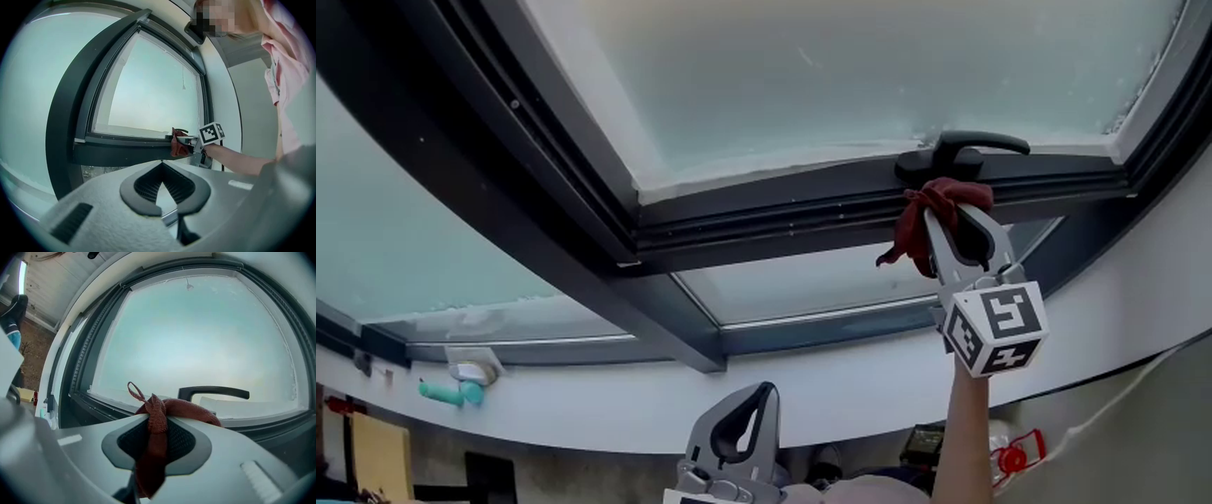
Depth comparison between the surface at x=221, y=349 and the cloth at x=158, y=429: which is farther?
The more distant is the surface at x=221, y=349.

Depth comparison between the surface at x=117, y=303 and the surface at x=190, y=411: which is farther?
The more distant is the surface at x=117, y=303.

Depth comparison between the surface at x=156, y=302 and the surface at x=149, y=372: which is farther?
The more distant is the surface at x=156, y=302.

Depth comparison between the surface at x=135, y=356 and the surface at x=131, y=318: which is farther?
The more distant is the surface at x=131, y=318.

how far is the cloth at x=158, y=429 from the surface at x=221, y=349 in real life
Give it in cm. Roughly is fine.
Around 21 cm.

